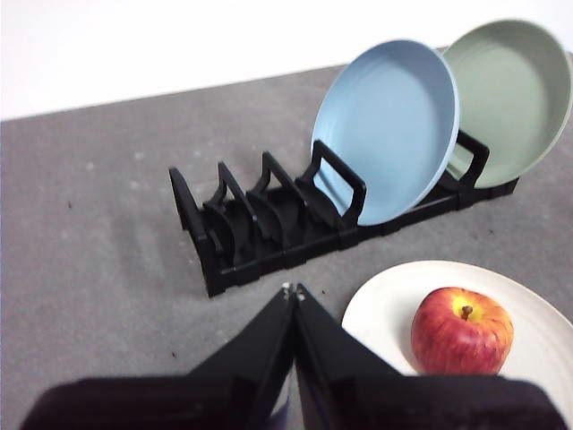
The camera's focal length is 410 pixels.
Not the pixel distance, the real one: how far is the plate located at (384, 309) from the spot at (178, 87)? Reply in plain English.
Around 574 millimetres, point to point.
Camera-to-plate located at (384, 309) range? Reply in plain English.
Estimated at 375 millimetres.
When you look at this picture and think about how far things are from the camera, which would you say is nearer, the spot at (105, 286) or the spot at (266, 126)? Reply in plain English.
The spot at (105, 286) is in front.
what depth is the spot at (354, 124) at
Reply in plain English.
489 millimetres, roughly.
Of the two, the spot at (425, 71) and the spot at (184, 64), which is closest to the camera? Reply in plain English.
The spot at (425, 71) sits closer.
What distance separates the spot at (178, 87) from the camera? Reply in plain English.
It's roughly 748 millimetres from the lens.
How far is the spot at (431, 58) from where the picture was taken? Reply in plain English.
Around 396 millimetres.
